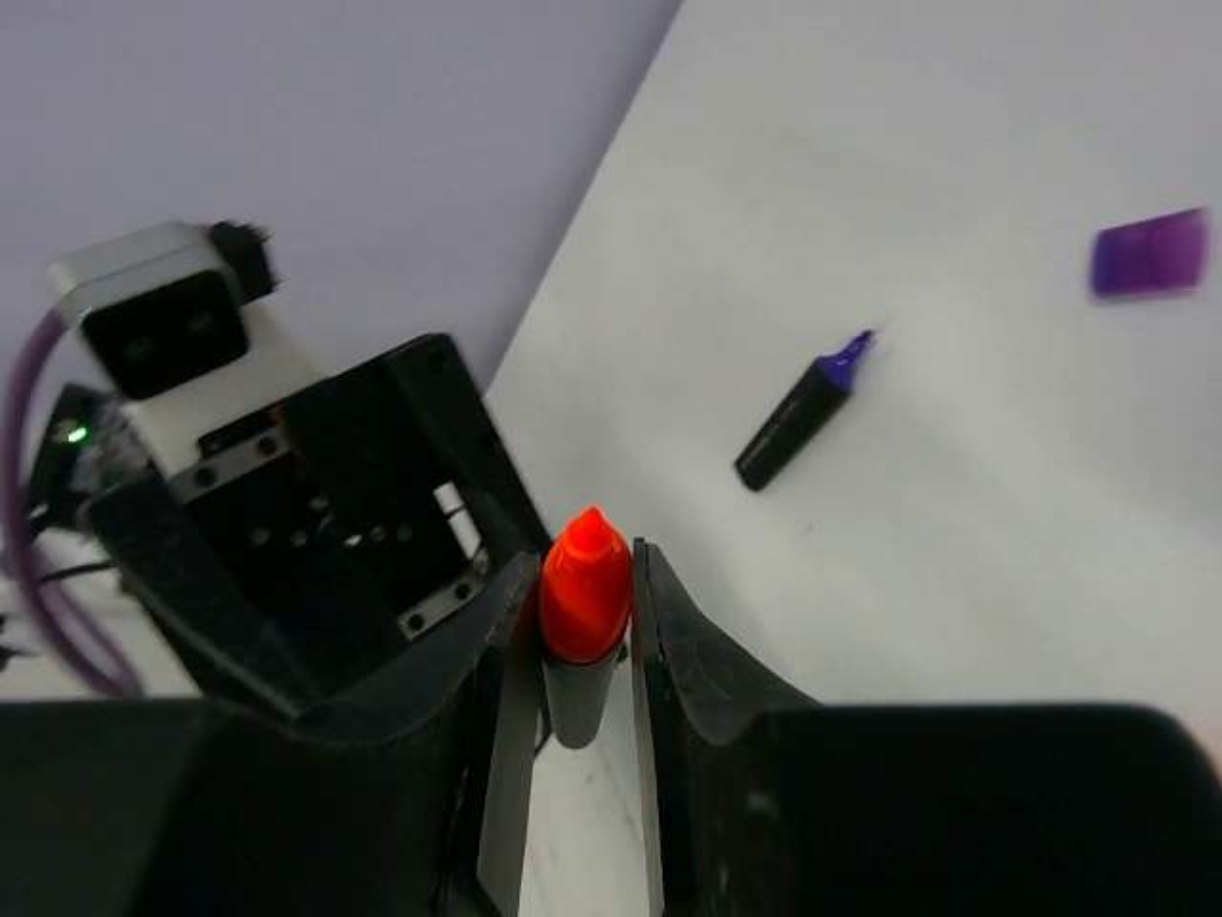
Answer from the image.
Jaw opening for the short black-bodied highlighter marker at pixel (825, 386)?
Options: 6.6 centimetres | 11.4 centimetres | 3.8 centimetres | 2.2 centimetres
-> 2.2 centimetres
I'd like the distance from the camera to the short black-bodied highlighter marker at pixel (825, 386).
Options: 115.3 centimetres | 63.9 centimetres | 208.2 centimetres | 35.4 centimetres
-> 35.4 centimetres
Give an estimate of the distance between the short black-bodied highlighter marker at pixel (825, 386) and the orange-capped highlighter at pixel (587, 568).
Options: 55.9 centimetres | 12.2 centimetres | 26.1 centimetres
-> 26.1 centimetres
